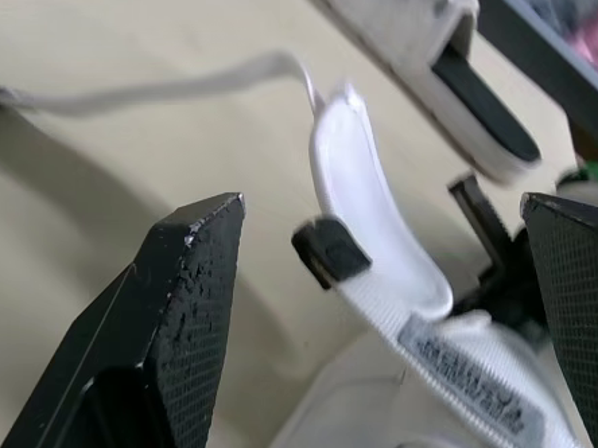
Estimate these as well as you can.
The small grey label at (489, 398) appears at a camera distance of 11 centimeters.
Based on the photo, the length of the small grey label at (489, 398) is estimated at 3 centimeters.
